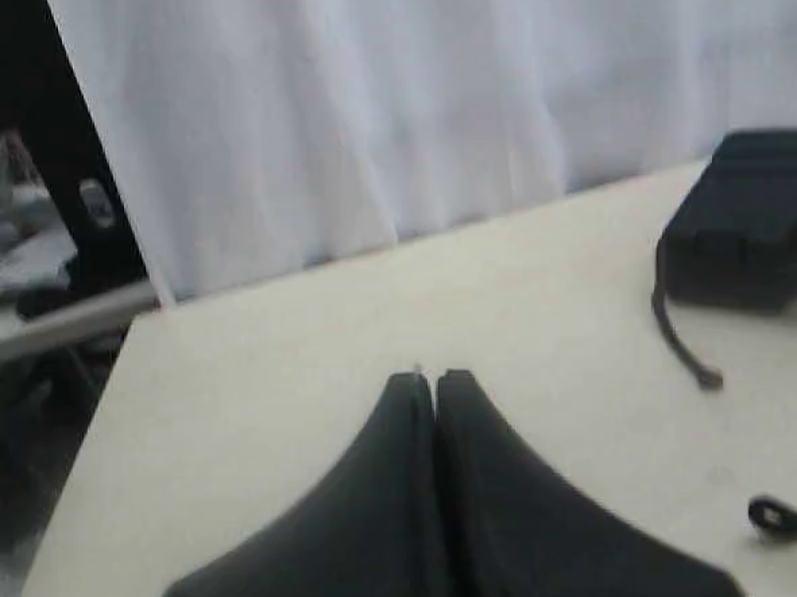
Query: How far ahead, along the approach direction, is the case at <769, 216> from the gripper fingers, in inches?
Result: Roughly 13.0 inches.
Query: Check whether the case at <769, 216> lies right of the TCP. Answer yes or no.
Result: Yes.
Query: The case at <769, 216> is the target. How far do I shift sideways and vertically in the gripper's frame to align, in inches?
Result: Right 8.9 inches; down 1.9 inches.
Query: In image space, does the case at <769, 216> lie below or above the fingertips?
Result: Above.
